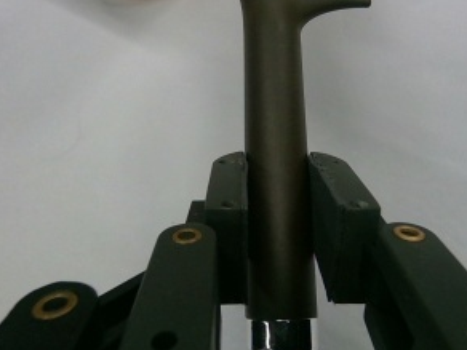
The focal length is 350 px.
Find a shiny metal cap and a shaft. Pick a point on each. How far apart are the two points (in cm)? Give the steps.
Shiny metal cap: pixel (280, 338), depth ≈ 8.6 cm
Shaft: pixel (277, 159), depth ≈ 9.5 cm
Difference in the image plane ≈ 4.5 cm
Depth difference = 9.5 − 8.6 = 0.9 cm
Straight-line distance = √(difference in the image plane² + depth difference²) = √(4.5² + 0.9²) = 4.6 cm
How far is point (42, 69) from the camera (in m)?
0.224
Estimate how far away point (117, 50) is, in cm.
21.6
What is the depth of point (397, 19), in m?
0.182
